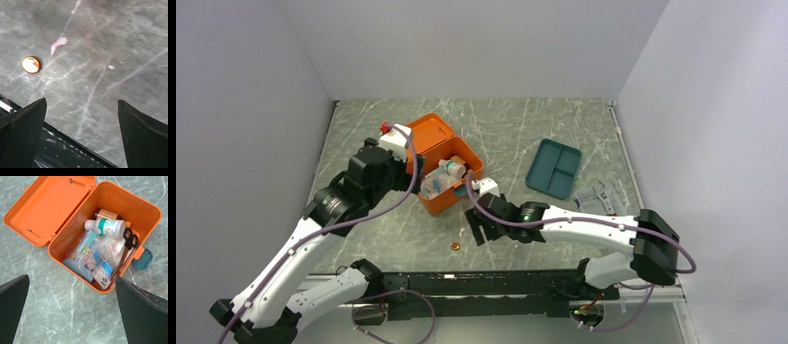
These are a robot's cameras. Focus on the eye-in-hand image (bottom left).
**Is the teal latch at 141,259 left or right of the gripper, and by how much? In m, please. Round it.**
0.14 m to the right.

**How far is the medicine kit at 70,242 from the end effector fingertips? In m, please. Round it.**
0.26 m.

**Figure out the distance from the fingertips to the white bottle at 106,228. In m, please. Round it.**
0.25 m.

